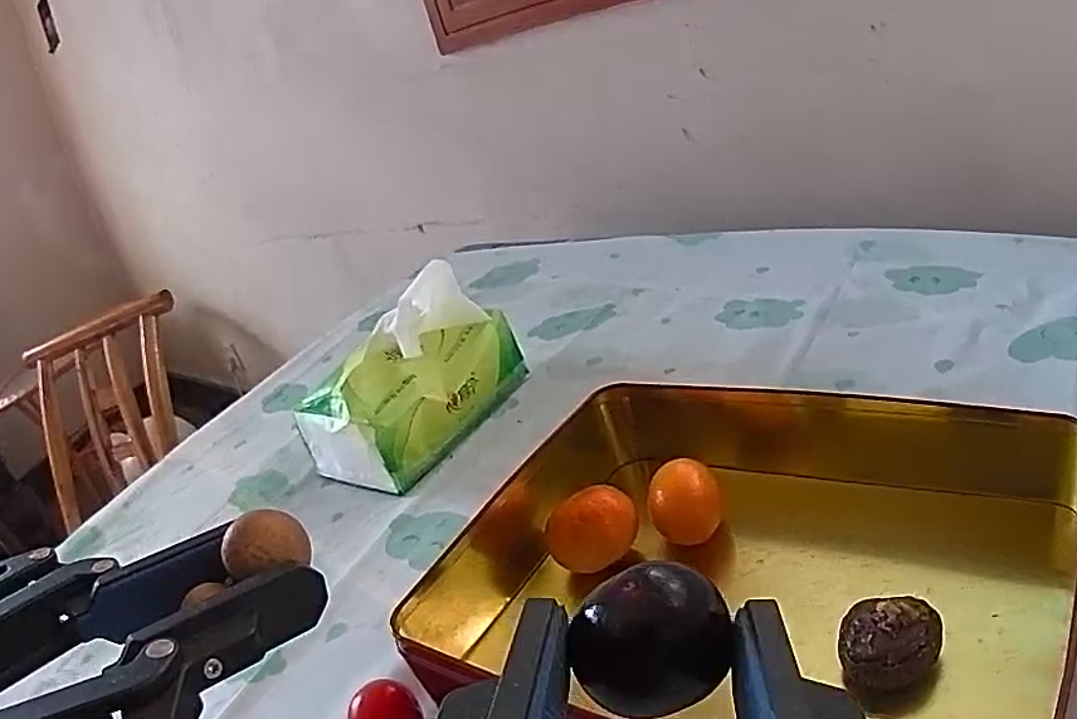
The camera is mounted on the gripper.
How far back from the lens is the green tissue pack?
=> 18.2 in
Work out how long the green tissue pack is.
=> 5.7 in
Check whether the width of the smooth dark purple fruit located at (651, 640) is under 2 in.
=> yes
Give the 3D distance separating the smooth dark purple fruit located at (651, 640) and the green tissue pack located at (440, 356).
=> 15.1 in
